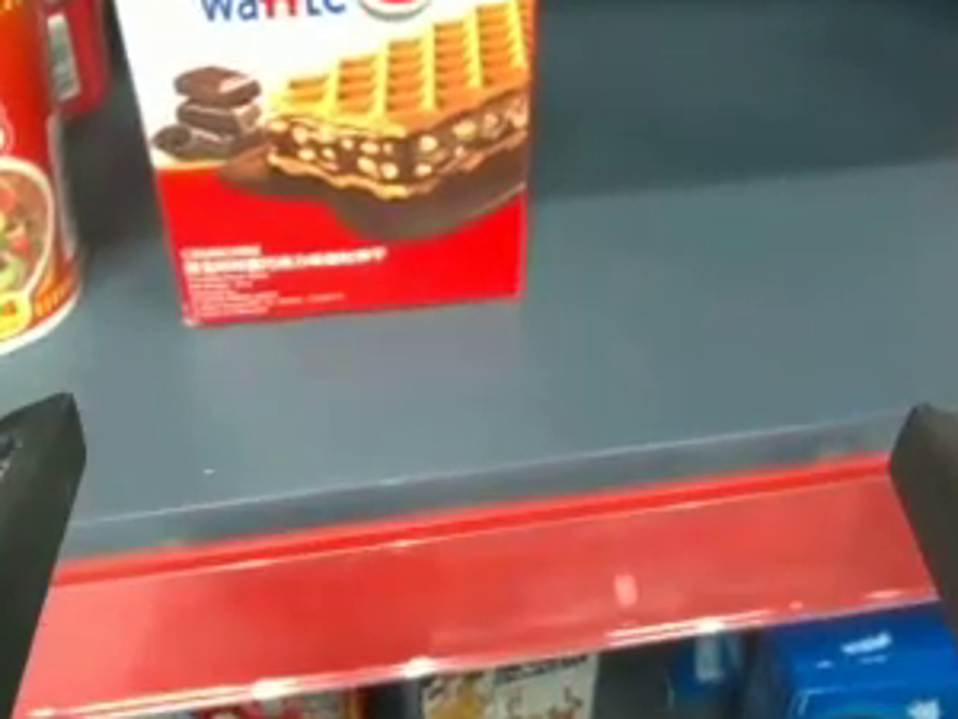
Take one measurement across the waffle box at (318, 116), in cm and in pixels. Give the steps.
True size ≈ 9.8 cm
Opposite edges: (142, 116), (531, 116)
Apparent size = 531 - 142 = 389 px
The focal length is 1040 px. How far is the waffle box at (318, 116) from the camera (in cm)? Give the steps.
Depth = focal length × true size / apparent size = 1040 × 9.8 / 389 = 26.2 cm
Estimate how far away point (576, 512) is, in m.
0.25
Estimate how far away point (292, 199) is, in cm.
27.6
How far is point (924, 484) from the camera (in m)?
0.12
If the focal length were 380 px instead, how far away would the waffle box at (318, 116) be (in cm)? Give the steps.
Depth = focal length × true size / apparent size = 380 × 9.8 / 389 = 9.6 cm
